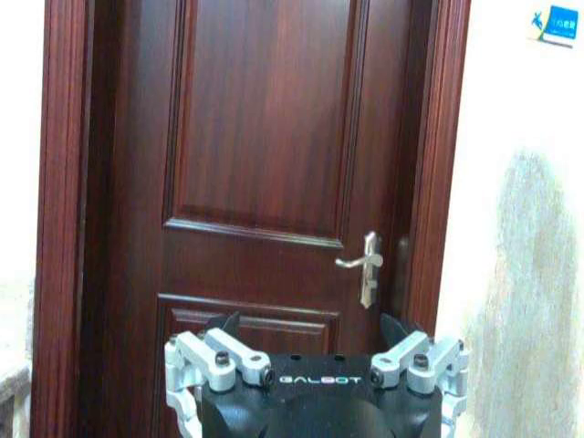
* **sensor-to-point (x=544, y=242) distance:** 71 centimetres
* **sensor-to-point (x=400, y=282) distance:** 70 centimetres
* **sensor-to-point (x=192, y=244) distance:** 70 centimetres
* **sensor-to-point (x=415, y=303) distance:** 66 centimetres
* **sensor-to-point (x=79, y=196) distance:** 57 centimetres
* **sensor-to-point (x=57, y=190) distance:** 55 centimetres
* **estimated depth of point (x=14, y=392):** 54 centimetres
